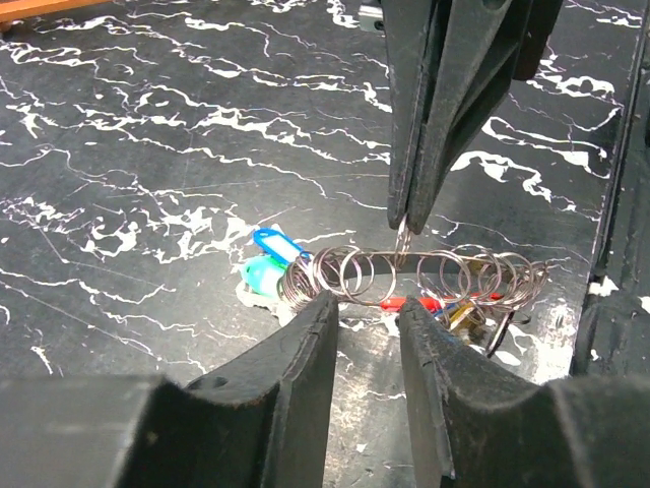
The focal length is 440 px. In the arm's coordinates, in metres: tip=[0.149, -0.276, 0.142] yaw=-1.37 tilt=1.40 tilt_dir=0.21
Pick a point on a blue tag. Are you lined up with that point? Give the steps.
Blue tag: at (269, 238)
Going straight down, the gripper lands at: (385, 385)
Error right in the picture ≈ -0.069 m
Error up in the picture ≈ 0.082 m
Picture right, in the arm's axes = (cos(yaw), sin(yaw)) = (cos(-1.37), sin(-1.37)) = (0.199, -0.980)
Picture up, in the arm's axes = (-sin(yaw), cos(yaw)) = (0.980, 0.199)
Move = error right × picture right + error up × picture up = -0.069 × (0.199, -0.980) + 0.082 × (0.980, 0.199) = (0.067, 0.084) m
New position = tip + move = (0.149, -0.276) + (0.067, 0.084) = (0.216, -0.192) m
Length of the move = √(0.067² + 0.084²) = 0.107 m
Lined up (within 0.02 m)? 0.107 ≥ 0.02, so no
